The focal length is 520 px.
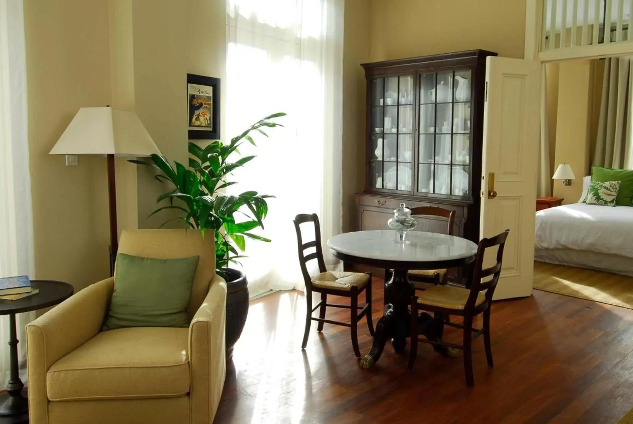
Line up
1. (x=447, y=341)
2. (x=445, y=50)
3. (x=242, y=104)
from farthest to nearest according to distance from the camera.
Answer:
(x=445, y=50) → (x=242, y=104) → (x=447, y=341)

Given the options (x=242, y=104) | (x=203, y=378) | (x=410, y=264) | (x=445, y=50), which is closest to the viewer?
(x=203, y=378)

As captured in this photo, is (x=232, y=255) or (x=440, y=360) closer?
(x=440, y=360)

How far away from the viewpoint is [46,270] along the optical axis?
3.14 metres

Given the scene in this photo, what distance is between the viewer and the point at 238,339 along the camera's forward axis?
11.7ft

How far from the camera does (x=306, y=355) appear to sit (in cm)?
336

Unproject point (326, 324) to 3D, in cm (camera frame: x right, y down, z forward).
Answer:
(8, 85, 394)

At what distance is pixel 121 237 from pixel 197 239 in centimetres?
39

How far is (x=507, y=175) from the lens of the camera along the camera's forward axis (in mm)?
4381

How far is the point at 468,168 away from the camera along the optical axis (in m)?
4.60

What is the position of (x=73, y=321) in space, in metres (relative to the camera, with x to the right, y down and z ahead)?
(-1.08, 0.48, 2.39)

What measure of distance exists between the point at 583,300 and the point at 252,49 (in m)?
3.62

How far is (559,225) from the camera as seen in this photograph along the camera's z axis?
5.59 metres

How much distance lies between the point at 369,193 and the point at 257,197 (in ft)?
7.84

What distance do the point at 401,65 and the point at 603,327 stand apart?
9.64 ft

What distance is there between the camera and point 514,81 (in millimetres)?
4297

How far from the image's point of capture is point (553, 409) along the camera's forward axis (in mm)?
2643

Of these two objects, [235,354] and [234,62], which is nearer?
[235,354]

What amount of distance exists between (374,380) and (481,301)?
0.79 m

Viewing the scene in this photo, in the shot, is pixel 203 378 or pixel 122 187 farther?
pixel 122 187

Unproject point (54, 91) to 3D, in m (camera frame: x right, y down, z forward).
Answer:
(-1.52, -0.71, 3.08)

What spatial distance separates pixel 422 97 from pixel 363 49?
1.15 m

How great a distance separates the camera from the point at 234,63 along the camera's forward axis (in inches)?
162
